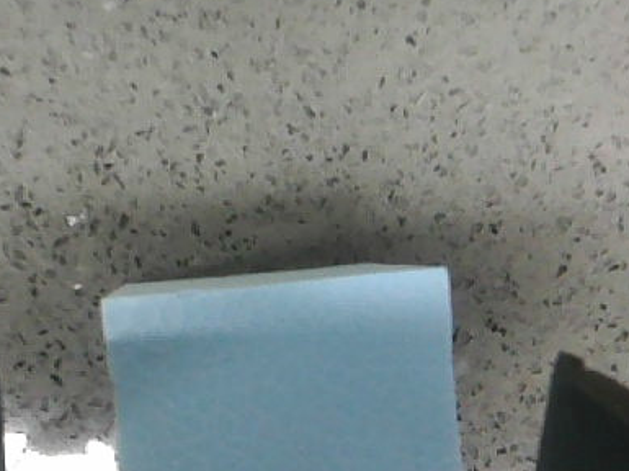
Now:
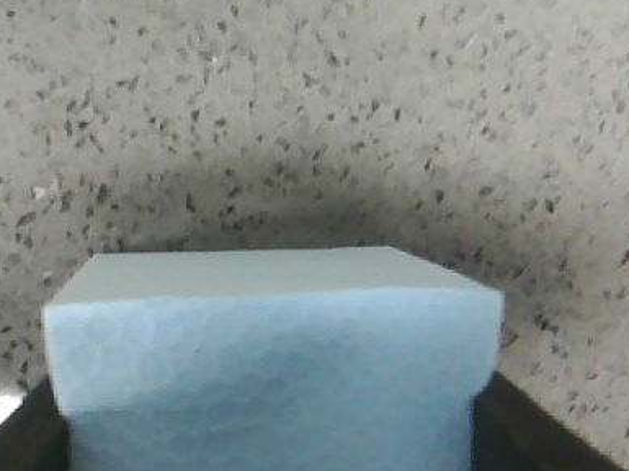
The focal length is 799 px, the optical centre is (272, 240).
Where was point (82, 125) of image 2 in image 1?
[107, 166]
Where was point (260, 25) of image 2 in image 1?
[251, 86]
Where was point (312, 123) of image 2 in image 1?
[295, 163]
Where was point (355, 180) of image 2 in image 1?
[331, 209]
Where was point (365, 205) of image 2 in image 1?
[339, 229]
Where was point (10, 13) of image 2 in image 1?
[51, 80]
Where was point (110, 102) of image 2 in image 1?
[130, 148]
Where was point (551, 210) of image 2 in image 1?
[495, 232]
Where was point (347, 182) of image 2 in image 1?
[324, 210]
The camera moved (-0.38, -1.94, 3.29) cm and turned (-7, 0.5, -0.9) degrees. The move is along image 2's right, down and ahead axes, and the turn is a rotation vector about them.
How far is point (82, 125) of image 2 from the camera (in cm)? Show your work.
In image 1: (107, 166)
Lens distortion: small
With the camera's turn undone = (107, 166) rotated by (7, -0.5, 0.9) degrees = (98, 63)
Disparity in y = 63 - 125 = -62 px
Pixels from centre = 63 - 240 = -177 px
Depth = (focal length * move down - pixels from centre * move ahead) / disparity = (799 * (-1.94) - (-177) * 3.29) / (-62) = (-1550.06 - (-582.33)) / (-62) = -967.73 / (-62) = 15.6 cm
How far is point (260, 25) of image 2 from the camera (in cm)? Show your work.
In image 1: (251, 86)
Lens distortion: small
With the camera's turn undone = (251, 86) rotated by (7, -0.5, 0.9) degrees = (247, -19)
Disparity in y = -19 - 25 = -44 px
Pixels from centre = -19 - 240 = -259 px
Depth = (focal length * move down - pixels from centre * move ahead) / disparity = (799 * (-1.94) - (-259) * 3.29) / (-44) = (-1550.06 - (-852.11)) / (-44) = -697.95 / (-44) = 15.9 cm
